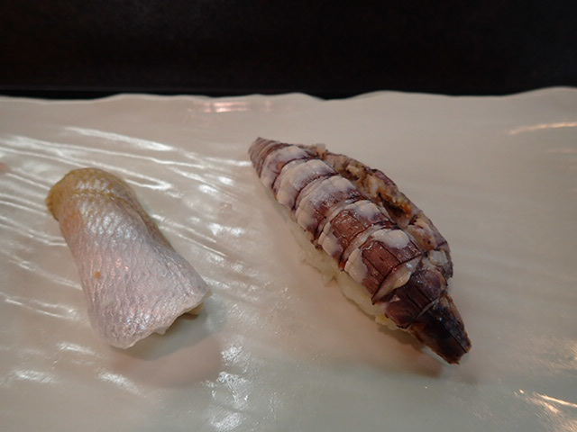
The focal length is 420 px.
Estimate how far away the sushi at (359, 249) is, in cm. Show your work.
Edge pixels: (258, 137), (470, 349)
True span ≈ 10.0 cm
Apparent span = sqrt((470 - 258)^2 + (349 - 137)^2) = 300 px
Distance = focal length * true span / apparent span = 420 * 10.0 / 300 = 14.0 cm
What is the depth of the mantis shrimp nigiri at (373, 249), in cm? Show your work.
Edge pixels: (256, 138), (469, 350)
True span ≈ 10.0 cm
Apparent span = sqrt((469 - 256)^2 + (350 - 138)^2) = 301 px
Distance = focal length * true span / apparent span = 420 * 10.0 / 301 = 14.0 cm
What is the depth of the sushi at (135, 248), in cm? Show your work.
Edge pixels: (54, 183), (169, 327)
True span ≈ 5.7 cm
Apparent span = sqrt((169 - 54)^2 + (327 - 183)^2) = 184 px
Distance = focal length * true span / apparent span = 420 * 5.7 / 184 = 13.0 cm
